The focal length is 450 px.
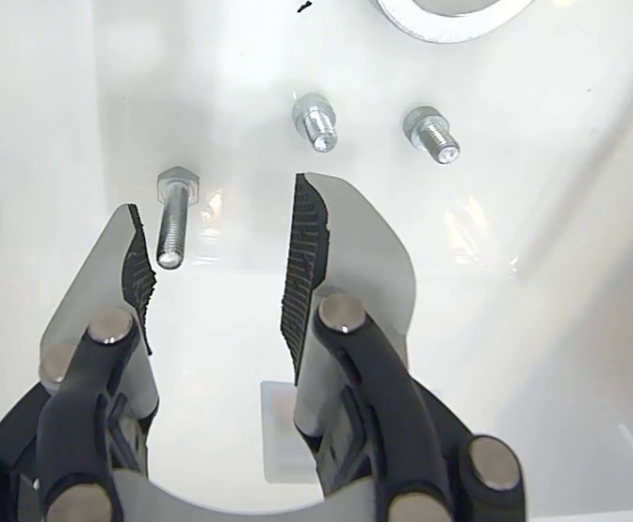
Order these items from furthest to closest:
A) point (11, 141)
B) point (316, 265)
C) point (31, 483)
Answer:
point (11, 141) → point (316, 265) → point (31, 483)

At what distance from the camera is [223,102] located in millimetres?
133

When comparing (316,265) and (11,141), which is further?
(11,141)

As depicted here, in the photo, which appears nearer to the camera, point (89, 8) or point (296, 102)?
point (89, 8)

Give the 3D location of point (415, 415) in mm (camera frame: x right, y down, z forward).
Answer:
(15, 24, 76)

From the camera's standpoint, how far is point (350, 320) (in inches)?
3.47

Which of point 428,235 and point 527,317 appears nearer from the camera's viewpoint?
point 428,235

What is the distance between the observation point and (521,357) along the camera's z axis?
24.9cm

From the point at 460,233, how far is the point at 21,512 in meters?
0.16

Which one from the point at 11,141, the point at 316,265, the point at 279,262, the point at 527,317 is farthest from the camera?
the point at 527,317

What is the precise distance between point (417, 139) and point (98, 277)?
10.3 cm

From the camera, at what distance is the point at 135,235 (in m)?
0.10

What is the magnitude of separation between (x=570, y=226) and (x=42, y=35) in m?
0.20

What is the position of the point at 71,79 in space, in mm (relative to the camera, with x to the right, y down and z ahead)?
(-73, -53, 120)

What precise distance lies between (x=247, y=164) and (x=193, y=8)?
5.1 cm

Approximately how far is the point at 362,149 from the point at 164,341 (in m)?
0.12

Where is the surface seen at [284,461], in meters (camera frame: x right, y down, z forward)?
(-0.010, 0.055, 0.131)

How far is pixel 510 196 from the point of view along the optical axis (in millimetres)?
175

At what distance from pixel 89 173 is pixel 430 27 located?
0.12 m

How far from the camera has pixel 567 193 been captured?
0.18m

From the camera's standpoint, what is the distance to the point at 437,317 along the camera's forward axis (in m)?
0.22

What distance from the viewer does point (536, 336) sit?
24.0 cm

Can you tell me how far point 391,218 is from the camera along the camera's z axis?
174 millimetres
